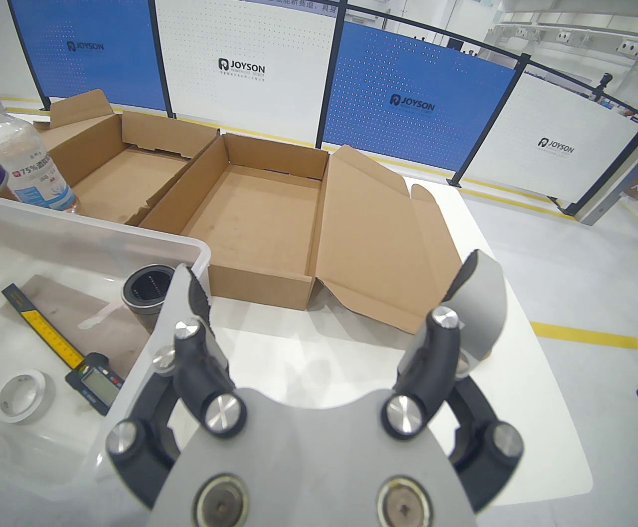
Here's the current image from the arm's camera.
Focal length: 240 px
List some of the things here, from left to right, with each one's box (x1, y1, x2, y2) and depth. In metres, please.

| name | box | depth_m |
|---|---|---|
| open cardboard box | [34, 90, 219, 225] | 0.436 |
| black cylindrical container | [122, 264, 174, 333] | 0.230 |
| open cardboard box | [140, 134, 461, 333] | 0.410 |
| white barrier panel | [156, 0, 335, 146] | 1.956 |
| blue barrier panel | [323, 22, 513, 171] | 1.985 |
| white barrier panel | [466, 74, 638, 202] | 2.015 |

